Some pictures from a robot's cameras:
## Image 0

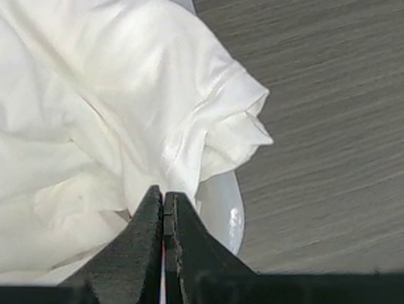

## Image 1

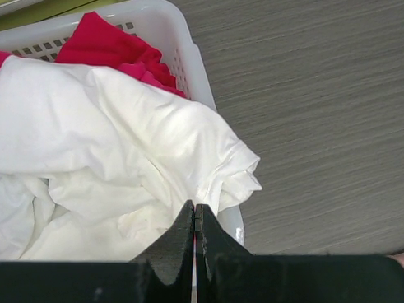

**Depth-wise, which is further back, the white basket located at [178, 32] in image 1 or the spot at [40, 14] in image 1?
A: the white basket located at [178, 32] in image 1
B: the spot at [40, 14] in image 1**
B

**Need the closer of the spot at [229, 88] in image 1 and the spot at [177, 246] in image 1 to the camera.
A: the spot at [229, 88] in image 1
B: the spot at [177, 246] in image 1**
B

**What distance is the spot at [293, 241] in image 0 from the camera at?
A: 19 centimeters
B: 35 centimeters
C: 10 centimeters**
B

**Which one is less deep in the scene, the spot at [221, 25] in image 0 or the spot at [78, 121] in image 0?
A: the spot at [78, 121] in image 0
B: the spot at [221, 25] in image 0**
A

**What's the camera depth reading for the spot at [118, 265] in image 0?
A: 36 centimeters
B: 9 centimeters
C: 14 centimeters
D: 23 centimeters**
B

